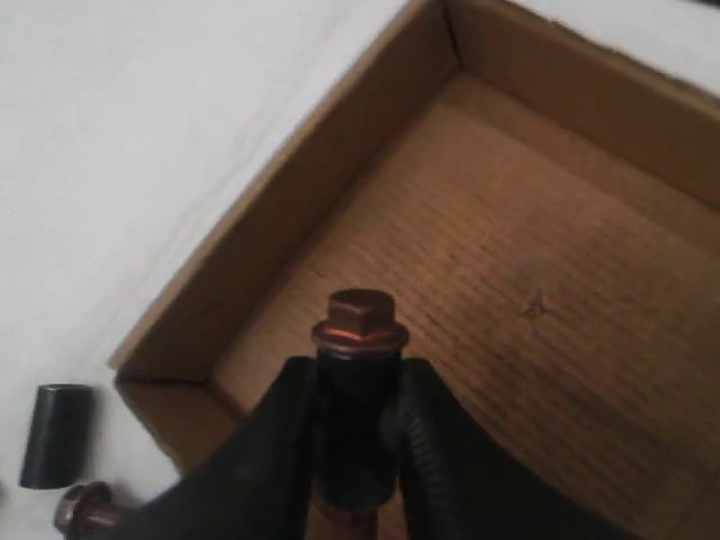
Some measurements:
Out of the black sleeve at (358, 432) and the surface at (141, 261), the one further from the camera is the surface at (141, 261).
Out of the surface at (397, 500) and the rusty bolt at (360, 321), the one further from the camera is the surface at (397, 500).
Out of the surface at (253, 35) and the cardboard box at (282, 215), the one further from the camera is the surface at (253, 35).
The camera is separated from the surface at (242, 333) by 0.19 m.
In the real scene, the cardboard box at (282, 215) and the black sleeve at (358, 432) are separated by 0.09 m, point to point.
